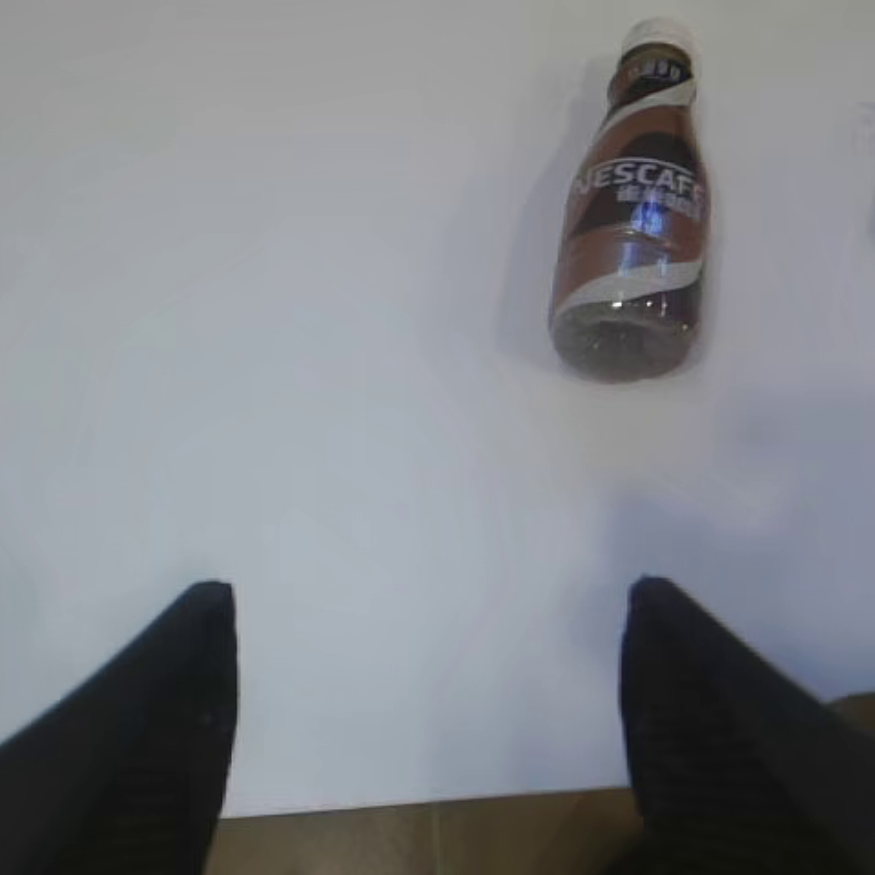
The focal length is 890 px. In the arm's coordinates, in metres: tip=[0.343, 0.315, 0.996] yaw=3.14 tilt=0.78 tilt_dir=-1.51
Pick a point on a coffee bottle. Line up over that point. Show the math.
Coffee bottle: pixel (633, 208)
Spot straight below the gripper: (453, 741)
Offset right in the image ≈ 0.071 m
Offset up in the image ≈ 0.187 m
Image right, in the arm's axes = (cos(yaw), sin(yaw)) = (cos(3.14), sin(3.14)) = (-1.000, 0.002)
Image up, in the arm's axes = (-sin(yaw), cos(yaw)) = (-0.002, -1.000)
Move = offset right × image right + offset up × image up = 0.071 × (-1.000, 0.002) + 0.187 × (-0.002, -1.000) = (-0.071, -0.187) m
Goal = tip + move = (0.343, 0.315) + (-0.071, -0.187) = (0.272, 0.128) m
Distance to move = √((-0.071)² + (-0.187)²) = 0.200 m
Lined up already (within 0.02 m)? 0.200 ≥ 0.02, so no
